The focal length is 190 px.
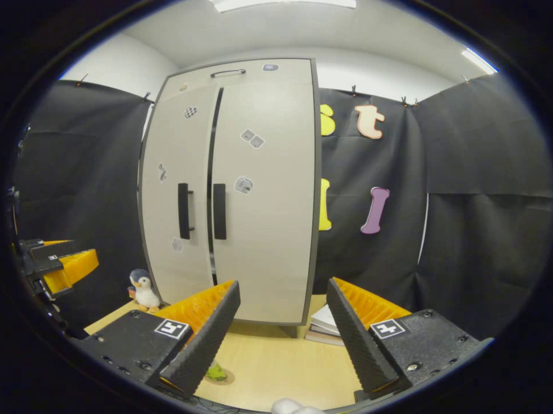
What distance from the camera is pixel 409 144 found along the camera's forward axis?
88.0 centimetres

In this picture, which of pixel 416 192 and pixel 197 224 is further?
pixel 416 192

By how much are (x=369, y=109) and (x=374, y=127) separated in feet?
0.498

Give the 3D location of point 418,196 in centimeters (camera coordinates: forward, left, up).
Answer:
(89.5, -87.6, 7.8)

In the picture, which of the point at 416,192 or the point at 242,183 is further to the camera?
the point at 416,192

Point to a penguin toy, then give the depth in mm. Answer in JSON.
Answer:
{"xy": [144, 289], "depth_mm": 516}

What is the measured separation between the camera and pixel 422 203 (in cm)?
89.0

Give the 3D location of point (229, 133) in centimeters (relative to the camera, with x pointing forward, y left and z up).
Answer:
(39.9, 11.2, 20.1)

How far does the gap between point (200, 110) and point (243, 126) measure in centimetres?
15.2

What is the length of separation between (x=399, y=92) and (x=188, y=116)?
54.54 inches

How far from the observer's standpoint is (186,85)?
0.408 m

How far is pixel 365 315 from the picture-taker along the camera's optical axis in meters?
0.081

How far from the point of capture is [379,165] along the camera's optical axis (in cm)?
92.7

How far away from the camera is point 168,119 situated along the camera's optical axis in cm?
41.3

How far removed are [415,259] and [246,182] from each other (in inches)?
46.94

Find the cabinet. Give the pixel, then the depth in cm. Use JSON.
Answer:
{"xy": [256, 190], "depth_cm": 41.2}

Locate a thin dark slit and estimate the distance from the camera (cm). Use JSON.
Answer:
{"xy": [209, 172], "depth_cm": 42.6}

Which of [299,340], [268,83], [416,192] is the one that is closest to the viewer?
[268,83]

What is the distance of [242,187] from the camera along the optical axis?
1.347 feet

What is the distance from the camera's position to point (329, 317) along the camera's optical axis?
0.556m
